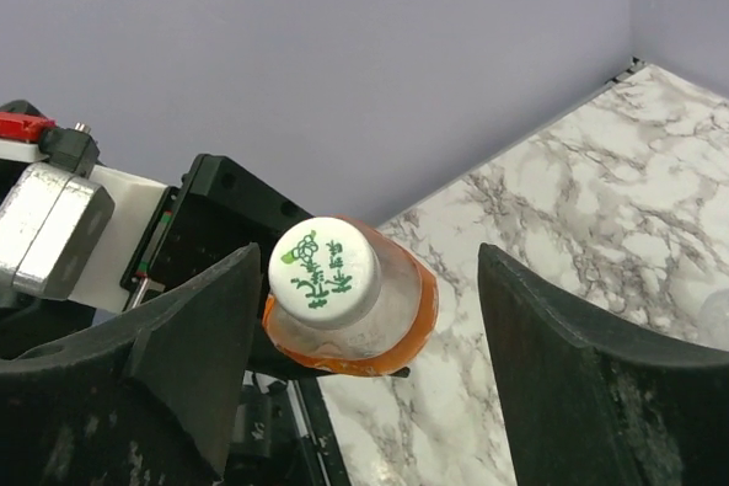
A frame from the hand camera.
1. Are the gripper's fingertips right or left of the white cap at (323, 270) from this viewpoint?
right
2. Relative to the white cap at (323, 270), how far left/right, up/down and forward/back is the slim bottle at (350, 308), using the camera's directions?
right by 0.7 cm / down by 0.9 cm / back by 0.3 cm
